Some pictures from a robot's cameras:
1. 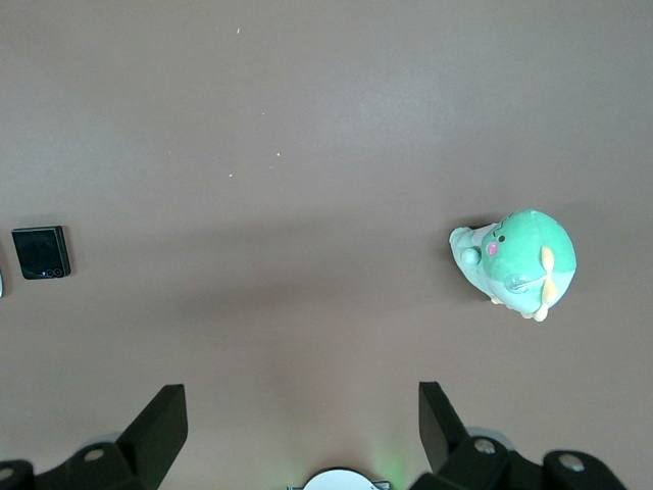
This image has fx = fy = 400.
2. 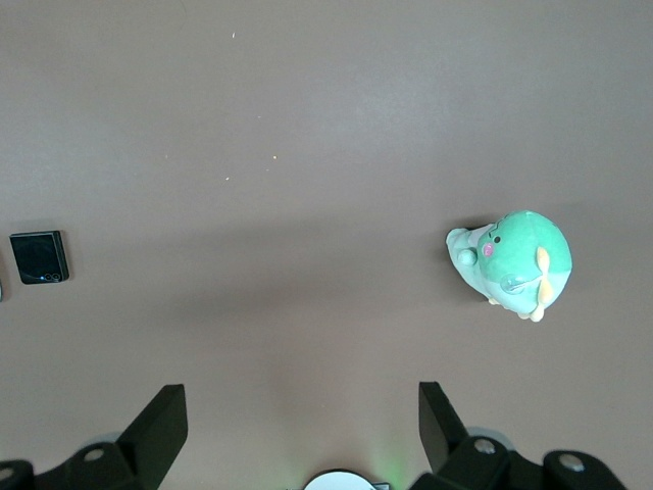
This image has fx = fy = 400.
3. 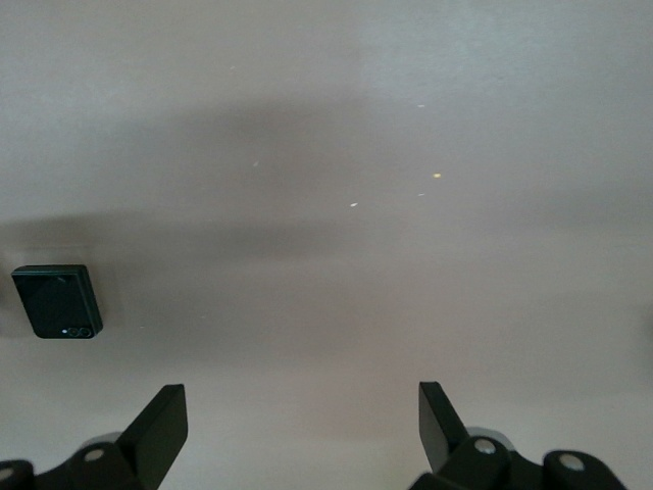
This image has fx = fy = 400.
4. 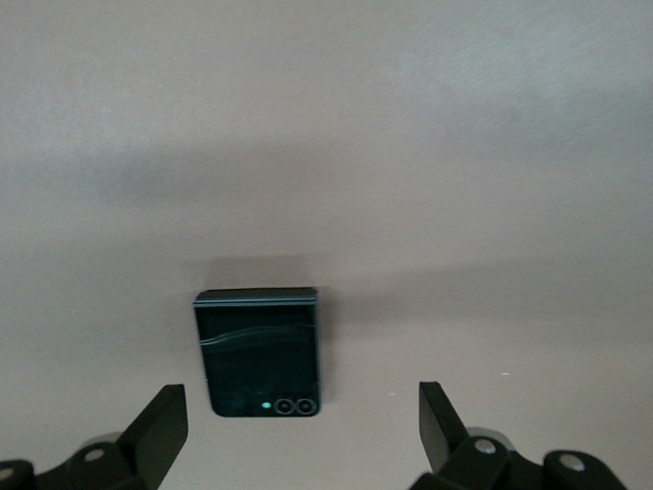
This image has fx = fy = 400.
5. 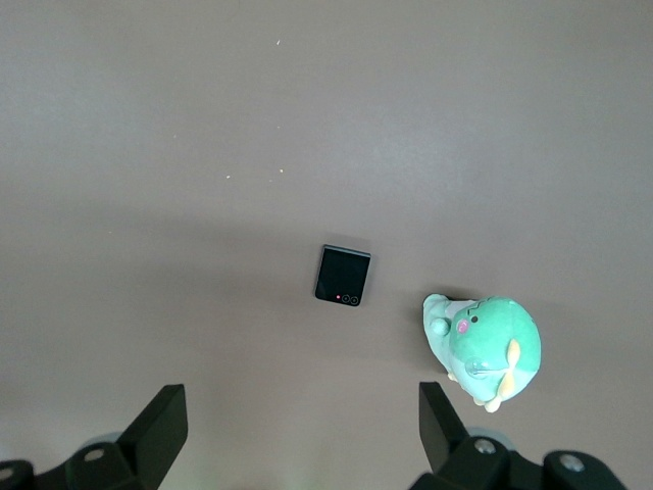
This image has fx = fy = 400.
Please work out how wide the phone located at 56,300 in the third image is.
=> approximately 7.6 centimetres
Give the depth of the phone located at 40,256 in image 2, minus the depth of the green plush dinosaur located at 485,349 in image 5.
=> 18.6 centimetres
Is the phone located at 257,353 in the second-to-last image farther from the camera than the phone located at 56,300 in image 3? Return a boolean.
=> false
